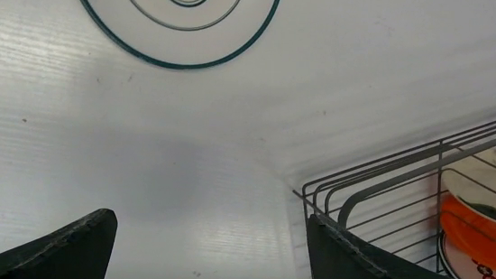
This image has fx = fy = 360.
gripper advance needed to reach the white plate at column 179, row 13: 22.4 cm
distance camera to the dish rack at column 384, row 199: 44.5 cm
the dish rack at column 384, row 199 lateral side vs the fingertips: Right
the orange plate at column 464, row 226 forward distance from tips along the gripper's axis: 14.9 cm
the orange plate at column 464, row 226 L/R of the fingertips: Right
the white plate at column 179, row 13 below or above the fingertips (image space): Above
